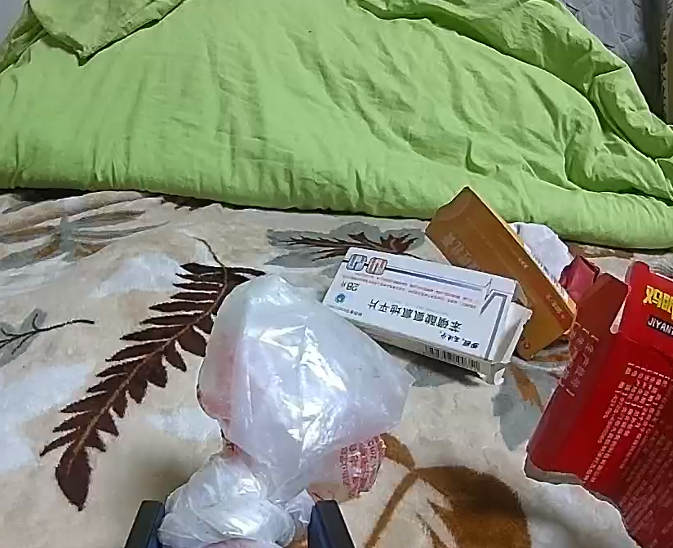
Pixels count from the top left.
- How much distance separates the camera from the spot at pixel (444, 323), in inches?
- 10.7 in
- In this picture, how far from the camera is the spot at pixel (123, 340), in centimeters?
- 24.6 cm
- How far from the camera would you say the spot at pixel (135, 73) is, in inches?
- 20.4 in
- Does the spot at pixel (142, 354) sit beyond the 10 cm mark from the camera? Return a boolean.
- true
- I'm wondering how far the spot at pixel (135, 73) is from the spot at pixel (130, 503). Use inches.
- 20.0 in
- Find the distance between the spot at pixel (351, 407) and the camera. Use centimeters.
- 11.0 cm
